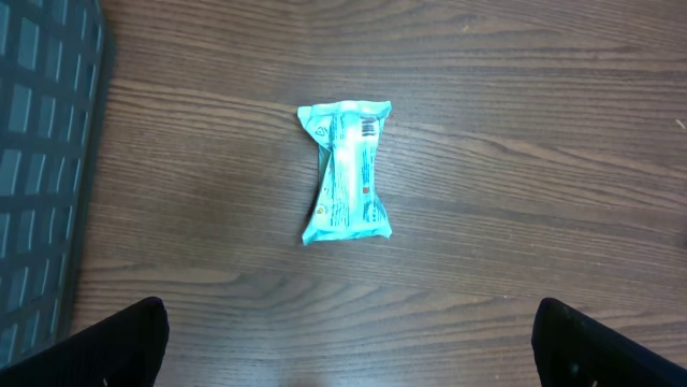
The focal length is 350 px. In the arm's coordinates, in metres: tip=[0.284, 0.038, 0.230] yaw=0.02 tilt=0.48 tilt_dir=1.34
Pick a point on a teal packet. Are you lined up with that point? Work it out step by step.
Teal packet: pixel (345, 124)
Going straight down, the gripper lands at: (312, 234)
Error right in the picture ≈ 0.026 m
Error up in the picture ≈ 0.097 m
Picture right, in the arm's axes = (cos(yaw), sin(yaw)) = (cos(0.02), sin(0.02)) = (1.000, 0.020)
Picture up, in the arm's axes = (-sin(yaw), cos(yaw)) = (-0.020, 1.000)
Move = error right × picture right + error up × picture up = 0.026 × (1.000, 0.020) + 0.097 × (-0.020, 1.000) = (0.024, 0.098) m
New position = tip + move = (0.284, 0.038) + (0.024, 0.098) = (0.308, 0.136) m
Distance to move = √(0.024² + 0.098²) = 0.101 m
Lined up (within 0.02 m)? 0.101 ≥ 0.02, so no
